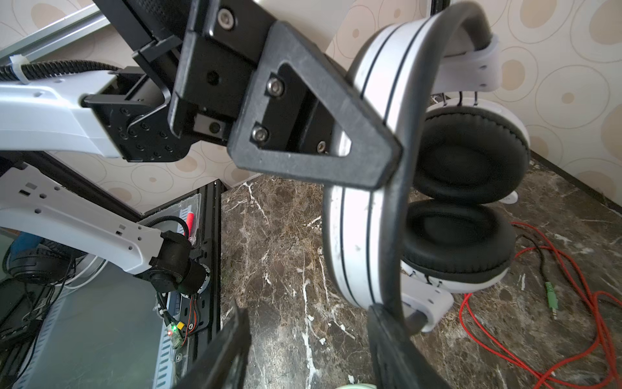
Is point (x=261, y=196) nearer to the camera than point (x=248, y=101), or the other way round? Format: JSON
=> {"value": "point (x=248, y=101)"}
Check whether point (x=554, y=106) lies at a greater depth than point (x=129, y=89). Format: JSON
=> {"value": true}
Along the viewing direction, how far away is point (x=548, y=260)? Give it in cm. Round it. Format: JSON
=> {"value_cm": 34}
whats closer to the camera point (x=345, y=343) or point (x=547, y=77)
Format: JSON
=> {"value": "point (x=345, y=343)"}
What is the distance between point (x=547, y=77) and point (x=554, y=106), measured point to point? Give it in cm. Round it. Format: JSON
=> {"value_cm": 5}
